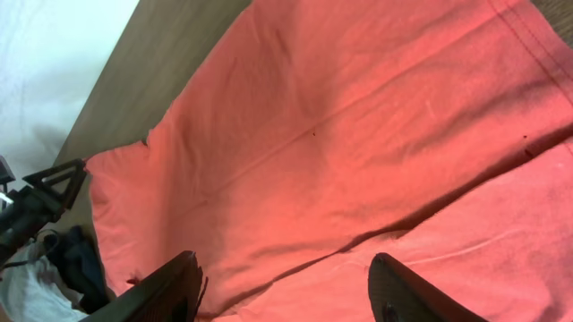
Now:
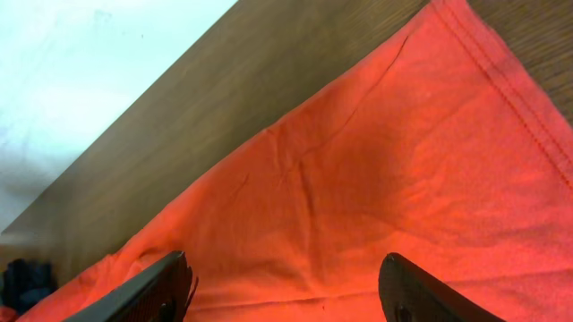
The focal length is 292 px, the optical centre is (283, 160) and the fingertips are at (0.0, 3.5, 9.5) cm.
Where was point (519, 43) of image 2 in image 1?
out of view
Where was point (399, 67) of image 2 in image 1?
out of view
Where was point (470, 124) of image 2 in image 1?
out of view
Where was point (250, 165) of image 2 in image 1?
[235, 46]
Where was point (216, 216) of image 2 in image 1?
[215, 99]
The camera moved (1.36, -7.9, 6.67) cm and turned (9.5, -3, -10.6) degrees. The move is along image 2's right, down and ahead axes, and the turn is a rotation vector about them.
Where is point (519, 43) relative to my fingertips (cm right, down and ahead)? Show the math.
Match in image 1: out of view, so can't triangulate
Estimated depth ~ 16.0 cm
Right of the camera ~ 13.1 cm
Down from the camera ~ -6.5 cm
Offset = (right, down, depth) - fingertips = (13.1, -6.5, 16.0) - (0.0, 3.5, 9.5) = (13.1, -10.0, 6.5) cm
Is that point where the fingertips would close? no
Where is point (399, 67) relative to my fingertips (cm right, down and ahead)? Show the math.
Match in image 1: out of view, so can't triangulate
Estimated depth ~ 19.9 cm
Right of the camera = (x - centre x) * depth / focal length = (399 - 283) * 19.9 / 292 = 7.9 cm
Down from the camera = (y - centre y) * depth / focal length = (67 - 160) * 19.9 / 292 = -6.3 cm
Offset = (right, down, depth) - fingertips = (7.9, -6.3, 19.9) - (0.0, 3.5, 9.5) = (7.9, -9.8, 10.4) cm
Is that point where the fingertips would close? no
